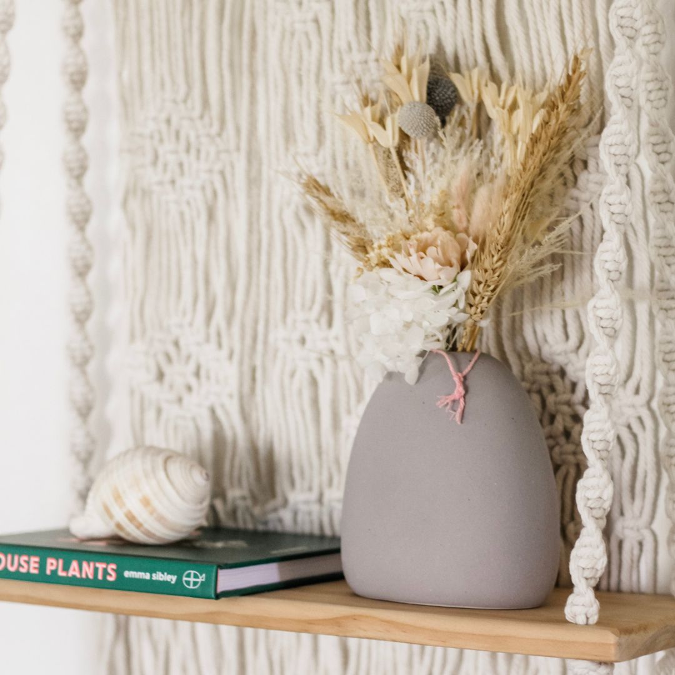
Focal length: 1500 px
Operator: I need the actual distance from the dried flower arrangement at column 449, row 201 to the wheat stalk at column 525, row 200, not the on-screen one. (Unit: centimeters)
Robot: approx. 3.8cm
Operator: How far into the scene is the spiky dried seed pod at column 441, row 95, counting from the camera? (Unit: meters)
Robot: approx. 0.792m
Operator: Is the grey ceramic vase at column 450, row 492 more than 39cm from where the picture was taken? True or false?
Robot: true
